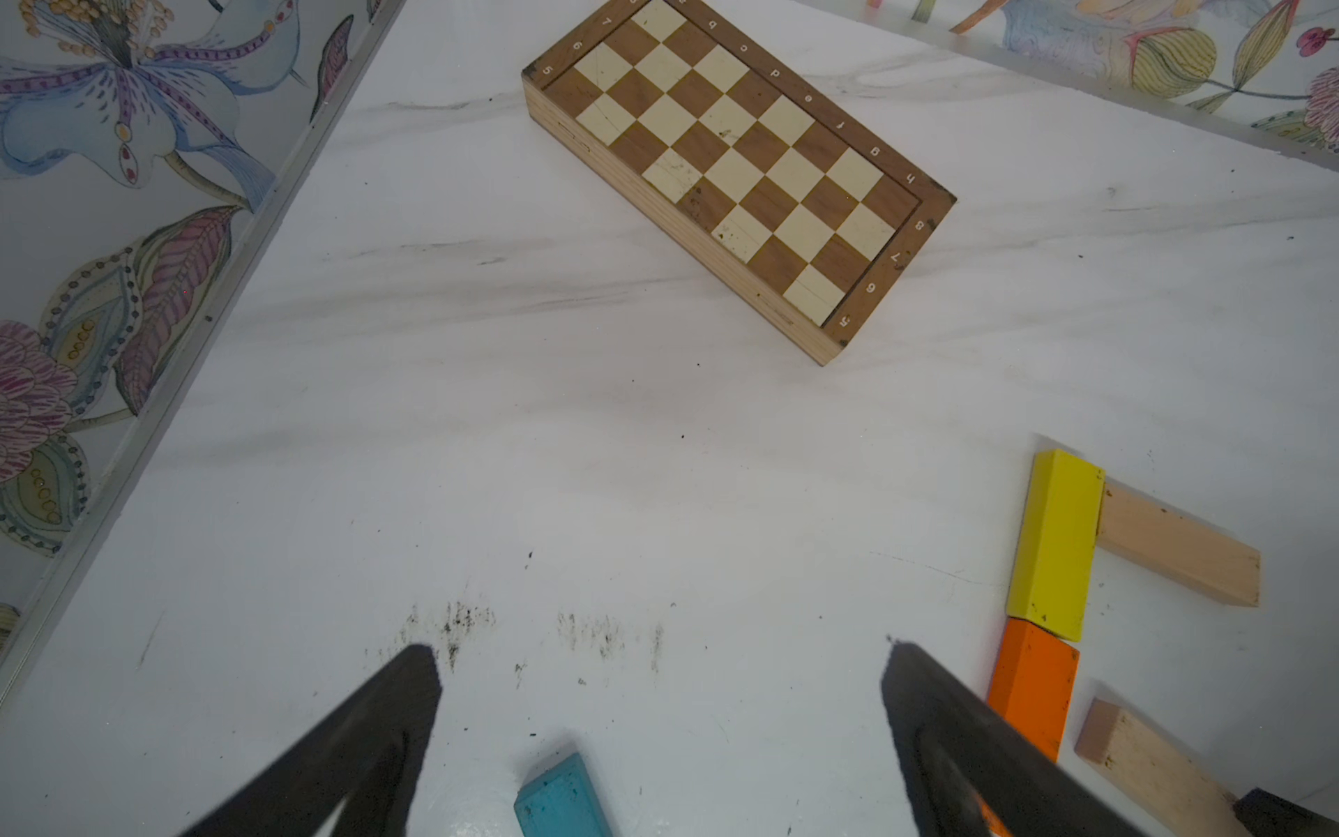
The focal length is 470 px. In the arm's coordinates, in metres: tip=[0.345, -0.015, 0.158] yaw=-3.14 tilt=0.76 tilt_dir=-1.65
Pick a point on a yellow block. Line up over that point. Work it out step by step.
Yellow block: pixel (1057, 538)
Spot straight below the gripper: (641, 604)
Gap right in the image ≈ 0.216 m
Gap up in the image ≈ 0.029 m
Image right, in the arm's axes = (cos(yaw), sin(yaw)) = (cos(-3.14), sin(-3.14)) = (-1.000, -0.002)
Image up, in the arm's axes = (-sin(yaw), cos(yaw)) = (0.002, -1.000)
Move = gap right * image right + gap up * image up = 0.216 * (-1.000, -0.002) + 0.029 * (0.002, -1.000) = (-0.216, -0.029) m
New position = tip + move = (0.345, -0.015) + (-0.216, -0.029) = (0.129, -0.044) m
Length of the move = sqrt((-0.216)^2 + (-0.029)^2) = 0.218 m
Already lined up (within 0.02 m)? 0.218 >= 0.02, so no
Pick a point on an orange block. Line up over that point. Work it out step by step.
Orange block: pixel (1039, 660)
Spot straight below the gripper: (641, 604)
Gap right in the image ≈ 0.195 m
Gap up in the image ≈ -0.025 m
Image right, in the arm's axes = (cos(yaw), sin(yaw)) = (cos(-3.14), sin(-3.14)) = (-1.000, -0.002)
Image up, in the arm's axes = (-sin(yaw), cos(yaw)) = (0.002, -1.000)
Move = gap right * image right + gap up * image up = 0.195 * (-1.000, -0.002) + (-0.025) * (0.002, -1.000) = (-0.195, 0.025) m
New position = tip + move = (0.345, -0.015) + (-0.195, 0.025) = (0.150, 0.010) m
Length of the move = sqrt((-0.195)^2 + 0.025^2) = 0.197 m
Already lined up (within 0.02 m)? 0.197 >= 0.02, so no
